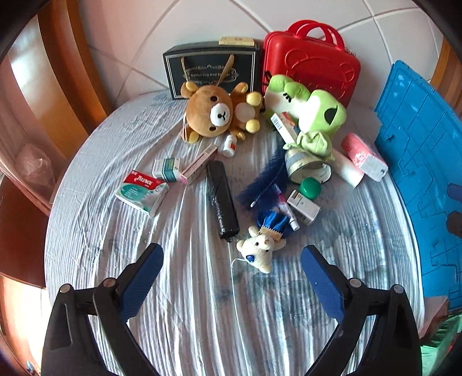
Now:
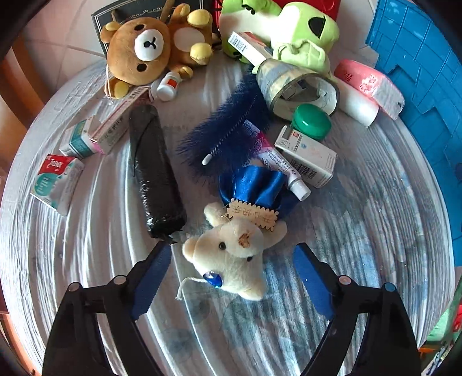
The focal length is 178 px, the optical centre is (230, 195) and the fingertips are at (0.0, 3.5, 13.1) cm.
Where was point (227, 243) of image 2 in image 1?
[259, 242]
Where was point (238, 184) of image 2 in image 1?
[266, 219]
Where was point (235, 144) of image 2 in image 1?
[267, 197]
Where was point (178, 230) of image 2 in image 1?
[234, 236]
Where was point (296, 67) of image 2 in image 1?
[306, 156]
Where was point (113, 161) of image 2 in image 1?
[193, 191]
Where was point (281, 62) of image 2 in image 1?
[299, 150]
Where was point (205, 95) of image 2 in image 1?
[252, 157]
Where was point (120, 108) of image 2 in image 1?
[200, 158]
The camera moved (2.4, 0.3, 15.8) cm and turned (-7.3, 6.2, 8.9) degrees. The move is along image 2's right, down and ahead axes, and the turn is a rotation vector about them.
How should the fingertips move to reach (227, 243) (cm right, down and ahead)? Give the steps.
Same point in image 1: (259, 242)
Lens distortion: too large to triangulate
Estimated depth ≈ 10.3 cm
Right of the camera = (x - centre x) · depth / focal length = (227 - 230) · 10.3 / 178 = -0.2 cm
Down from the camera = (y - centre y) · depth / focal length = (243 - 195) · 10.3 / 178 = 2.8 cm
From the fingertips = (right, down, depth) - fingertips = (-0.2, 2.8, 10.3) - (0.0, 3.5, 13.1) = (-0.2, -0.7, -2.8) cm
Between the fingers? maybe
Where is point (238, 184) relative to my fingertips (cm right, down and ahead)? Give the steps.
Same point in image 1: (266, 219)
Lens distortion: small
With the camera's turn undone = (266, 219) rotated by (7.3, -6.2, -8.9) degrees = (248, 192)
Shift in x = 248 - 238 = 10 px
Pixels from centre = 248 - 230 = 18 px
Depth = (focal length · move right - pixels from centre · move ahead) / shift = (178 · 2.4 - 18 · 15.8) / 10 = (427.2 - 284.4) / 10 = 142.8 / 10 = 14.3 cm
Right of the camera = (x - centre x) · depth / focal length = (238 - 230) · 14.3 / 178 = 0.6 cm
Down from the camera = (y - centre y) · depth / focal length = (184 - 195) · 14.3 / 178 = -0.9 cm
From the fingertips = (right, down, depth) - fingertips = (0.6, -0.9, 14.3) - (0.0, 3.5, 13.1) = (0.6, -4.4, 1.2) cm
Between the fingers? no
